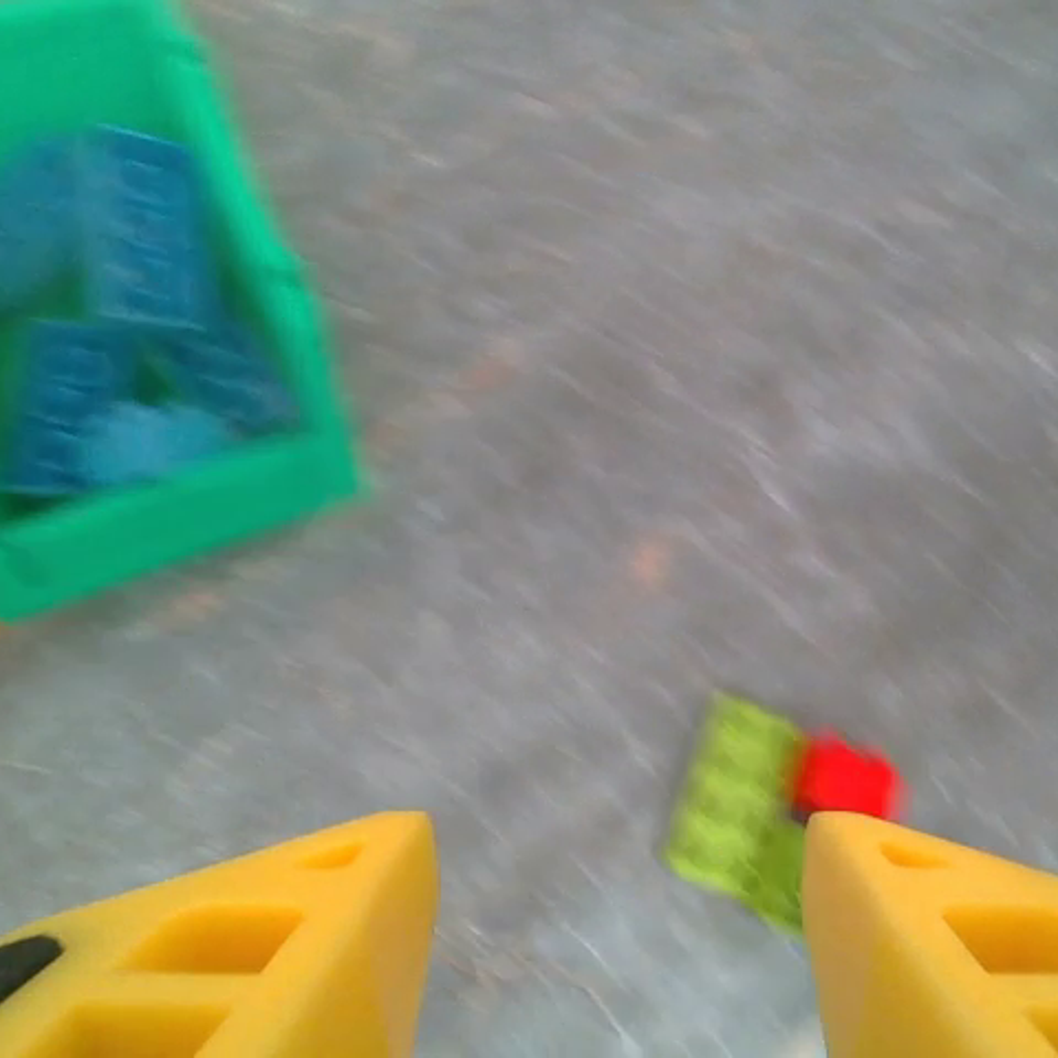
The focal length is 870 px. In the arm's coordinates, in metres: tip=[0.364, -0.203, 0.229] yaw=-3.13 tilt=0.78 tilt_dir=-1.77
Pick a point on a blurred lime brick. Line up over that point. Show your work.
Blurred lime brick: pixel (739, 805)
Spot straight below the gripper: (498, 823)
Offset right in the picture ≈ 0.083 m
Offset up in the picture ≈ 0.005 m
Picture right, in the arm's axes = (cos(yaw), sin(yaw)) = (cos(-3.13), sin(-3.13)) = (-1.000, -0.012)
Picture up, in the arm's axes = (-sin(yaw), cos(yaw)) = (0.012, -1.000)
Move = offset right · picture right + offset up · picture up = 0.083 · (-1.000, -0.012) + 0.005 · (0.012, -1.000) = (-0.083, -0.006) m
Goal = tip + move = (0.364, -0.203) + (-0.083, -0.006) = (0.281, -0.209) m
Length of the move = √((-0.083)² + (-0.006)²) = 0.083 m
Lined up before the move (within 0.02 m)? 0.083 ≥ 0.02, so no
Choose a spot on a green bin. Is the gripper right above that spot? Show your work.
Green bin: pixel (177, 519)
Spot straight below the gripper: (498, 823)
Offset right in the picture ≈ -0.105 m
Offset up in the picture ≈ 0.093 m
Picture right, in the arm's axes = (cos(yaw), sin(yaw)) = (cos(-3.13), sin(-3.13)) = (-1.000, -0.012)
Picture up, in the arm's axes = (-sin(yaw), cos(yaw)) = (0.012, -1.000)
Move = offset right · picture right + offset up · picture up = -0.105 · (-1.000, -0.012) + 0.093 · (0.012, -1.000) = (0.106, -0.092) m
Goal = tip + move = (0.364, -0.203) + (0.106, -0.092) = (0.470, -0.295) m
Length of the move = √(0.106² + (-0.092)²) = 0.140 m
Lined up (within 0.02 m)? 0.140 ≥ 0.02, so no
